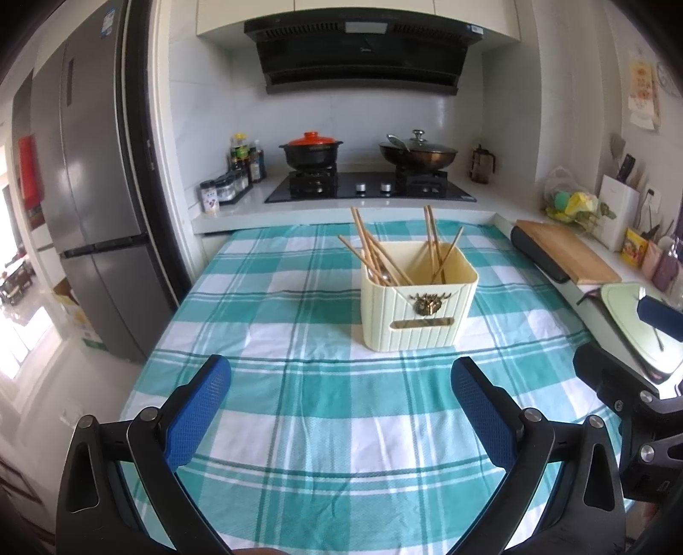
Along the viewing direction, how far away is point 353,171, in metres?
1.227 m.

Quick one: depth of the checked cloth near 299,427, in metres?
0.297 m.

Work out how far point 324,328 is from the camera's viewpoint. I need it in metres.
0.444 m.

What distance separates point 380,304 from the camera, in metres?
0.344 m.

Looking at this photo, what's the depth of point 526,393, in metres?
0.298 m.

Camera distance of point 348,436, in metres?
0.286 m.

